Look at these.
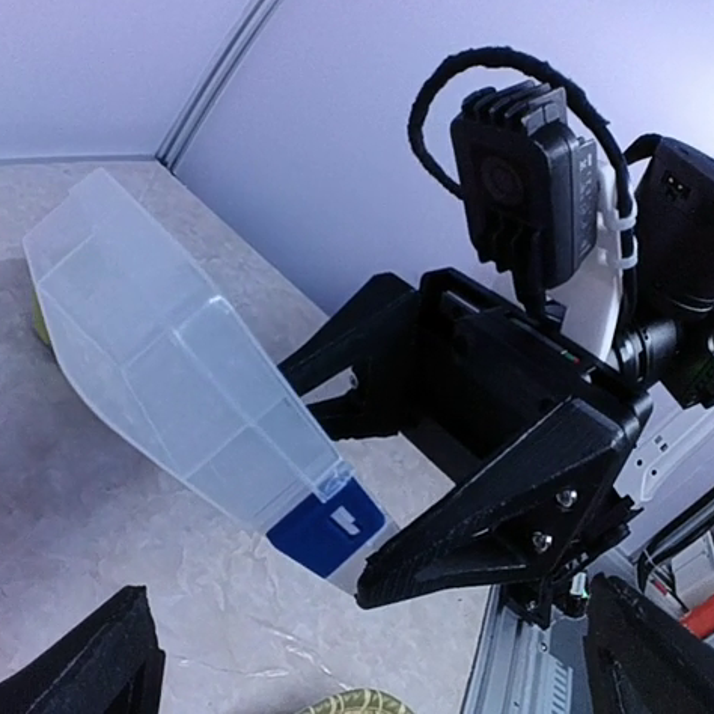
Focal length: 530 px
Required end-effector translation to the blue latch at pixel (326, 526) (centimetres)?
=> left by 0.9 centimeters, up by 1.2 centimeters, forward by 1.3 centimeters
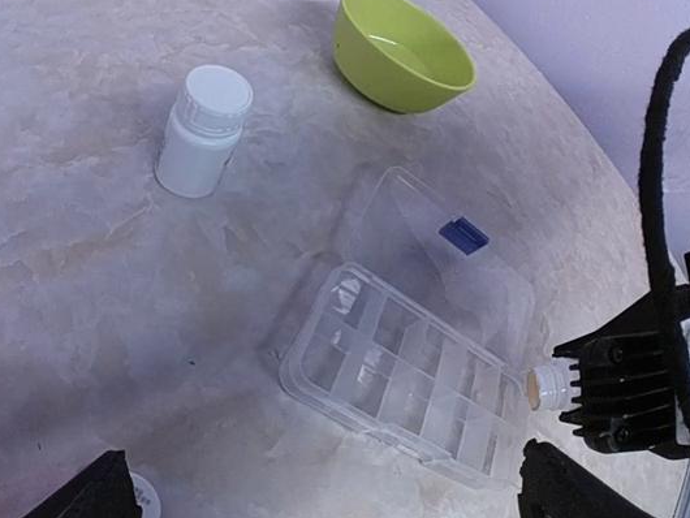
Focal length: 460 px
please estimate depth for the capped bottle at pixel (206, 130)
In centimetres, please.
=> 17.5 centimeters
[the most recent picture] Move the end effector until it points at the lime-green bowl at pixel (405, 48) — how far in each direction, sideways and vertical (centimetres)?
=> right by 6.9 centimeters, up by 8.3 centimeters
